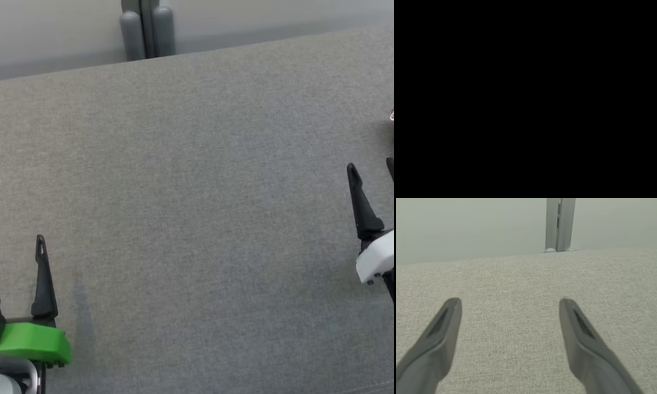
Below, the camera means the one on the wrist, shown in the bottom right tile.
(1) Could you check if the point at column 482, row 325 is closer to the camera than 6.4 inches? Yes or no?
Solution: no
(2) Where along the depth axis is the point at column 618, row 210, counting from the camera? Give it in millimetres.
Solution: 679 millimetres or so.
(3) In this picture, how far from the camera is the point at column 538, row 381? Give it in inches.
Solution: Somewhere near 7.8 inches.
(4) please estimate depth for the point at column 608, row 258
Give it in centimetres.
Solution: The camera is 38.1 centimetres from the point at column 608, row 258.
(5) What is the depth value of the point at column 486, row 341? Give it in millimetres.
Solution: 231 millimetres.
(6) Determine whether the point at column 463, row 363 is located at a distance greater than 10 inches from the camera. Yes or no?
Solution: no
